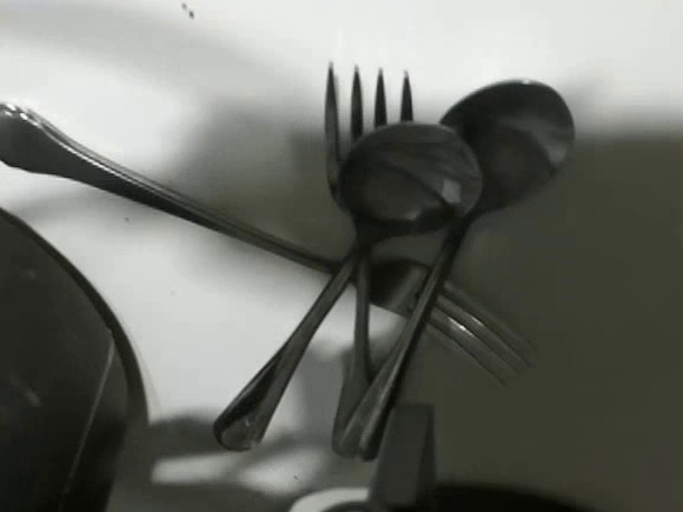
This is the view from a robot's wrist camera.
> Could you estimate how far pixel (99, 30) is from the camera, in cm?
That's 24.7 cm.
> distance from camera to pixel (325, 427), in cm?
Pixel (325, 427) sits about 34.2 cm away.
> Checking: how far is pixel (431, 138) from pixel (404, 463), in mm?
Looks like 125 mm.
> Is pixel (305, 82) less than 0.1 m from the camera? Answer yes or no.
No.
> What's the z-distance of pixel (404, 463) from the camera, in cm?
Its depth is about 13.1 cm.
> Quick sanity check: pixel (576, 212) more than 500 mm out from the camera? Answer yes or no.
No.
